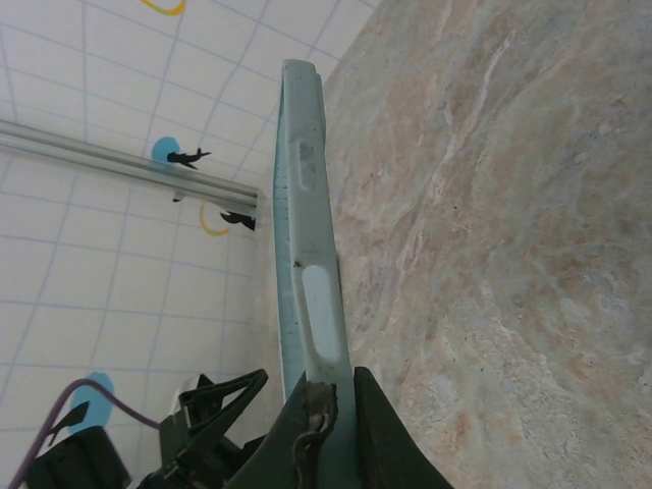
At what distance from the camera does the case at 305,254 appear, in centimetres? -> That's 8.9 centimetres.
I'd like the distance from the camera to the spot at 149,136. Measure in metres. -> Approximately 0.631 metres.
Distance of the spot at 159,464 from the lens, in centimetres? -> It's about 53.8 centimetres away.
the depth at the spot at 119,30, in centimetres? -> Looks like 47.0 centimetres.
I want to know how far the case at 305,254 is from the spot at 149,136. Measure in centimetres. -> Estimated: 63.5 centimetres.
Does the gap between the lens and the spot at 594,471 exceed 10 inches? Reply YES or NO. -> NO
